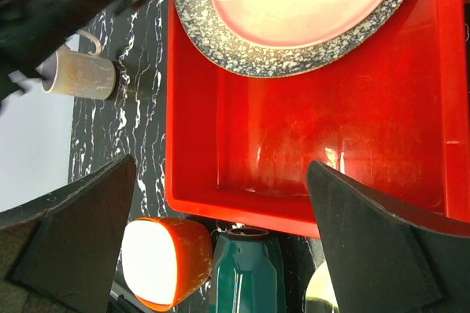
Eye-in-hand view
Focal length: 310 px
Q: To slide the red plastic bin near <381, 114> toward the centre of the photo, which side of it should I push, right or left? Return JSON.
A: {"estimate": "right"}
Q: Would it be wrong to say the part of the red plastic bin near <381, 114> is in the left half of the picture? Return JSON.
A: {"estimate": "yes"}
